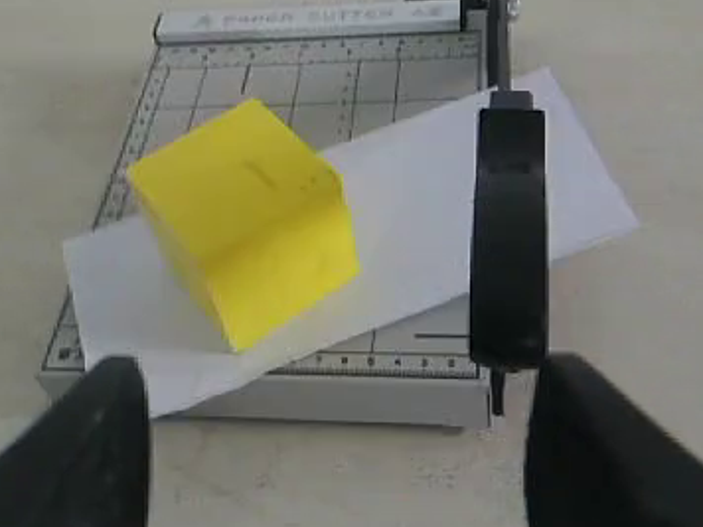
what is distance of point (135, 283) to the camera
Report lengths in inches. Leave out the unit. 16.0
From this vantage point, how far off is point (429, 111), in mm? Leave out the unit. 442
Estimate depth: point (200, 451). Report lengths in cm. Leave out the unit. 39.8
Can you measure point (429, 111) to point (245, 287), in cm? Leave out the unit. 14.0
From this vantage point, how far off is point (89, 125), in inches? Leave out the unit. 20.8
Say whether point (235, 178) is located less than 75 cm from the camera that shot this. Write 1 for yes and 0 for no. 1
